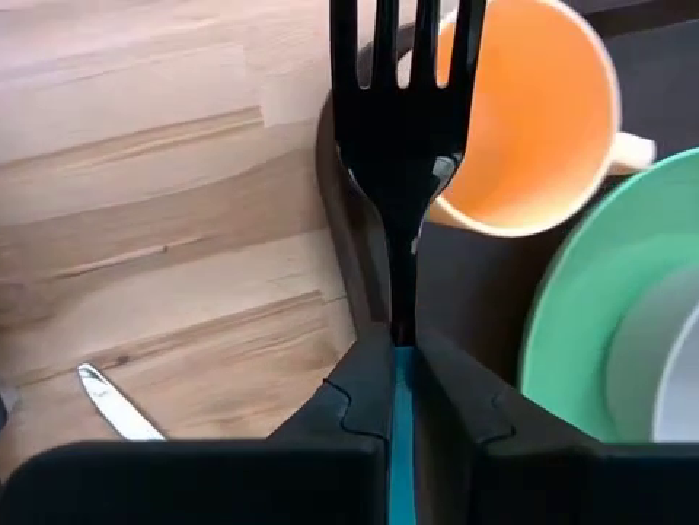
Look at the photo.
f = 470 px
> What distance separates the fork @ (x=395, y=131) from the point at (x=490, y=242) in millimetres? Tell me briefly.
I'd say 196 mm.
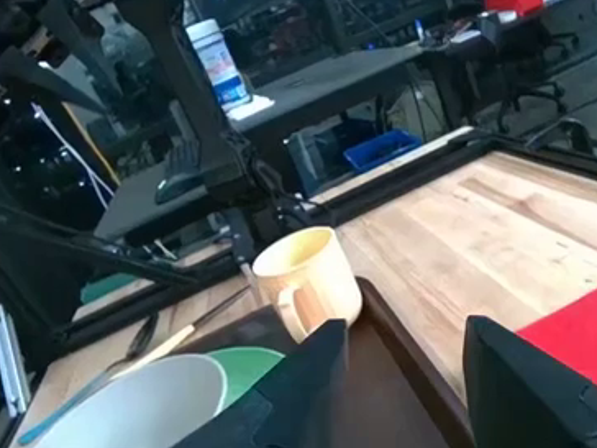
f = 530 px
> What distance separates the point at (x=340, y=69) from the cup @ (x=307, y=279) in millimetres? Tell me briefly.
I'd say 933 mm.
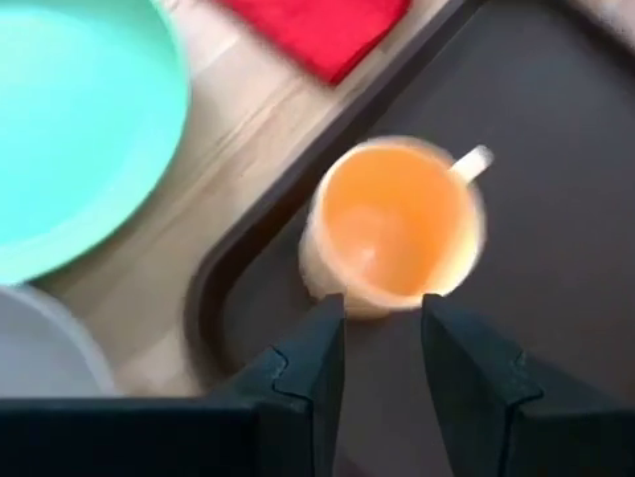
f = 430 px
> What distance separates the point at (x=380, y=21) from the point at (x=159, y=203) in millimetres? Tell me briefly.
I'd say 222 mm.
